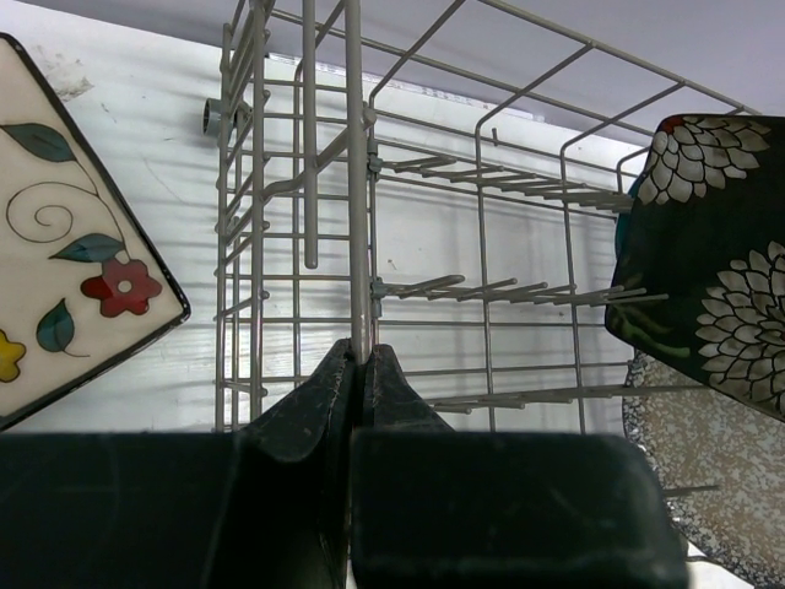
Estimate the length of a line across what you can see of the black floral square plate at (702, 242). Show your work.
Actual size ≈ 22.0 cm
Edge pixels: (695, 114), (695, 379)
Size in pixels = 379 - 114 = 265 px
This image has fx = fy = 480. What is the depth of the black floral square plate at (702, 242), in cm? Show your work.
Depth = focal length * actual size / size in pixels = 480 * 22.0 / 265 = 39.8 cm
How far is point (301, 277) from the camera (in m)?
0.361
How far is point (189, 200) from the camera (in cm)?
34.4
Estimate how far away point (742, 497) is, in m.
0.415
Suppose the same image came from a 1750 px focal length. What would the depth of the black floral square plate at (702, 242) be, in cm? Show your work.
Depth = focal length * actual size / size in pixels = 1750 * 22.0 / 265 = 145.3 cm
